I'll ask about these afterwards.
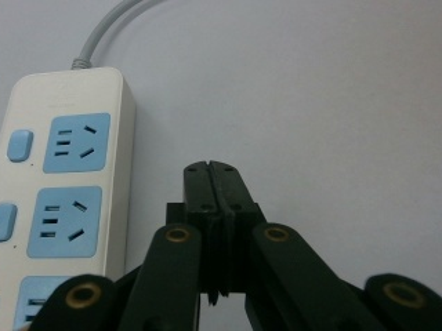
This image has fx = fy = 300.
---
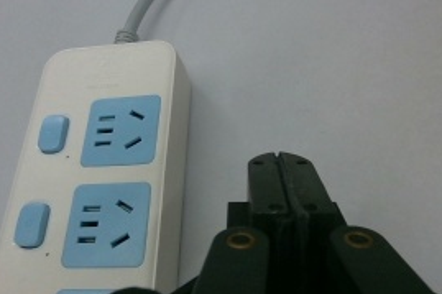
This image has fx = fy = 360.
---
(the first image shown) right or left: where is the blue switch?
left
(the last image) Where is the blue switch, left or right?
left
